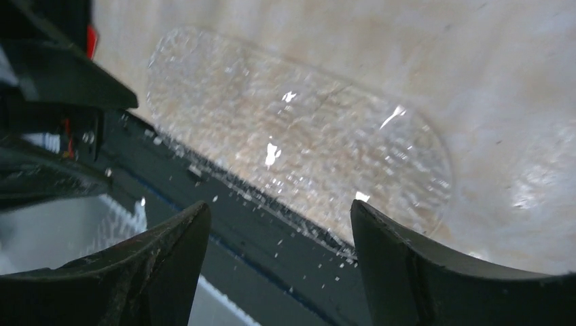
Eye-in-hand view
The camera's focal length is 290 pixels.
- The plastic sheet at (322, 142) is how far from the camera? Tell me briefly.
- Along the camera's viewing axis, the plastic sheet at (322, 142) is 219 millimetres out.
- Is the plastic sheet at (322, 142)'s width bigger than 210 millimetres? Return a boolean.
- false
